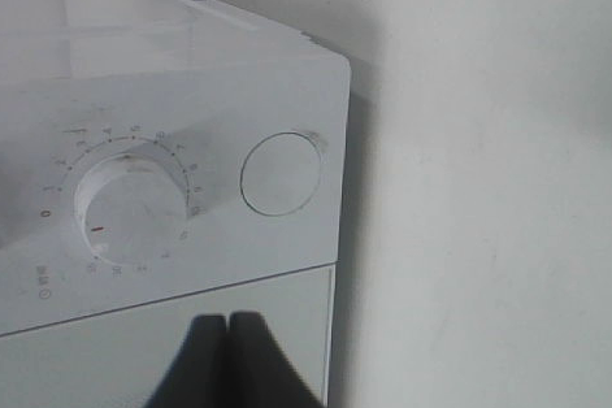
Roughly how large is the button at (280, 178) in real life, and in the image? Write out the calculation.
Real size ≈ 3.4 cm
Edges: (280, 133), (280, 215)
Apparent size = 215 − 133 = 82 px
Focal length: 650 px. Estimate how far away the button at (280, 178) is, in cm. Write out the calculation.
Distance = focal length × real size ÷ apparent size = 650 × 3.4 ÷ 82 = 27.0 cm
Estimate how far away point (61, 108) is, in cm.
21.5
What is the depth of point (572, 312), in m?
0.181
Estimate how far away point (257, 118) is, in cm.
24.1
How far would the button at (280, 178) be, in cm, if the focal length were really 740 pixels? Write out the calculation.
Distance = focal length × real size ÷ apparent size = 740 × 3.4 ÷ 82 = 30.7 cm
